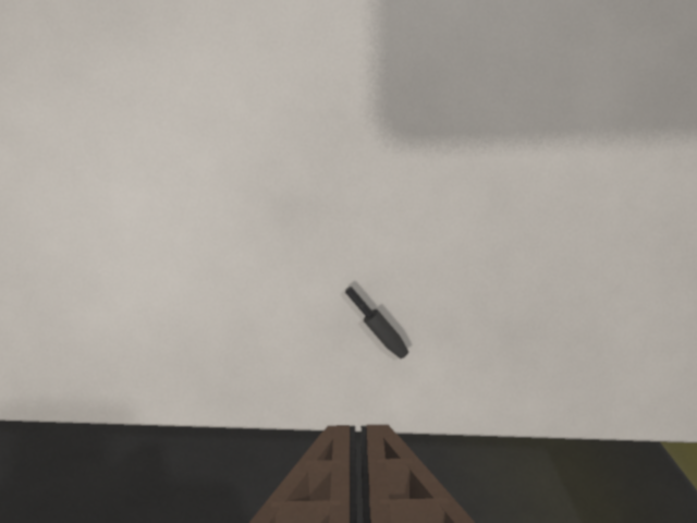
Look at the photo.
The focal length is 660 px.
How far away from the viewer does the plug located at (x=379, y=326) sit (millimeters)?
Approximately 247 millimeters
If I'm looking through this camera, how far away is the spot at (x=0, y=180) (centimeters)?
Approximately 23.2 centimeters
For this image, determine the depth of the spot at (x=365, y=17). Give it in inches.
Approximately 8.5 inches
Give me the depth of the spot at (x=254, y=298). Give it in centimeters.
Approximately 24.9 centimeters
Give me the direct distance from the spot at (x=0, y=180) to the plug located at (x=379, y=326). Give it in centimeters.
Approximately 14.5 centimeters
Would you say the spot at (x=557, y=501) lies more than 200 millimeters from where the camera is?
Yes
